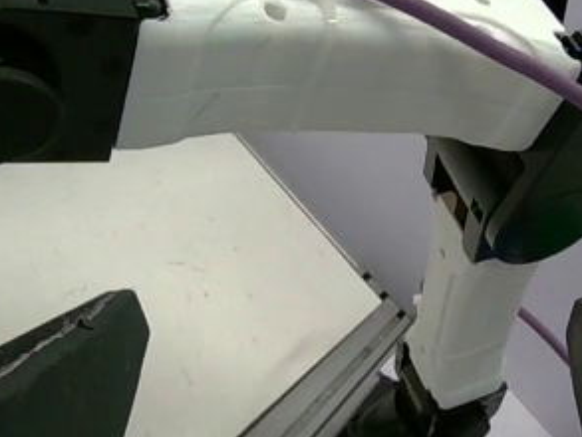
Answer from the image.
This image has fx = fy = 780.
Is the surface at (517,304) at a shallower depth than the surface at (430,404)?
Yep.
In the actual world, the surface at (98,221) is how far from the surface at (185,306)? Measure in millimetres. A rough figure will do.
Roughly 98 mm.
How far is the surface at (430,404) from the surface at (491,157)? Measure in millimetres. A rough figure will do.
Roughly 260 mm.
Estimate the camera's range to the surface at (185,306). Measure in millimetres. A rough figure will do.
Roughly 644 mm.
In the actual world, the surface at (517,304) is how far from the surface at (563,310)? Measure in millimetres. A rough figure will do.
Roughly 412 mm.
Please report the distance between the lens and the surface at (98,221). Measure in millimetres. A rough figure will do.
Roughly 647 mm.
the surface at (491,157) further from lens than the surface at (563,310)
Nope.
